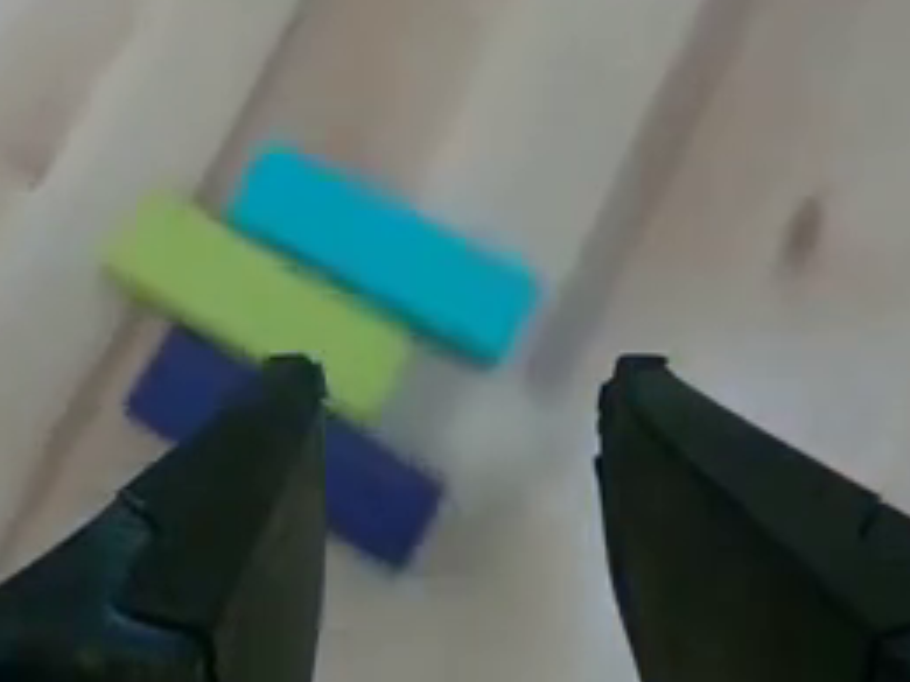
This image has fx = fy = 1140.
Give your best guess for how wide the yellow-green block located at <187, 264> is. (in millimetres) 23 mm
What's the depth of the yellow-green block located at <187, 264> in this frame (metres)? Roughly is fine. 0.27 m
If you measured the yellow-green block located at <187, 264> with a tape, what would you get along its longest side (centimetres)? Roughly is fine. 8 cm
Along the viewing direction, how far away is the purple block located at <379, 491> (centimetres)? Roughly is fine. 26 cm
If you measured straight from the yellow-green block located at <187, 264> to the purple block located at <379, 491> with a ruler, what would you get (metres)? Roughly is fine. 0.07 m
